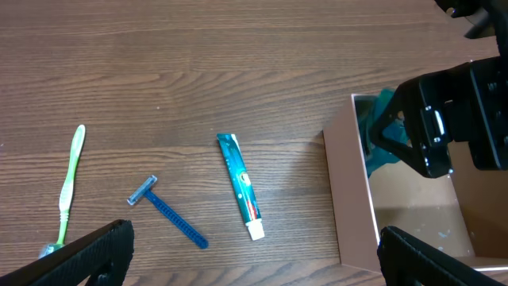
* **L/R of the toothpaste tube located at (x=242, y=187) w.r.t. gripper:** left
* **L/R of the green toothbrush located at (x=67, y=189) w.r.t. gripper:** left
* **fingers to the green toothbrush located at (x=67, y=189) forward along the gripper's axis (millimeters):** 195
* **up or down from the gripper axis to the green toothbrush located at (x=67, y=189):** down
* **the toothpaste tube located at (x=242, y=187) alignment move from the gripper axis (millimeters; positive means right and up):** (-15, -121)
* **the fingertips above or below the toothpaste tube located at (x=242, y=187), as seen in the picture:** below
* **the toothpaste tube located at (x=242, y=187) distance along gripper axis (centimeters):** 19.9
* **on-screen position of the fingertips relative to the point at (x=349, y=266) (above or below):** above
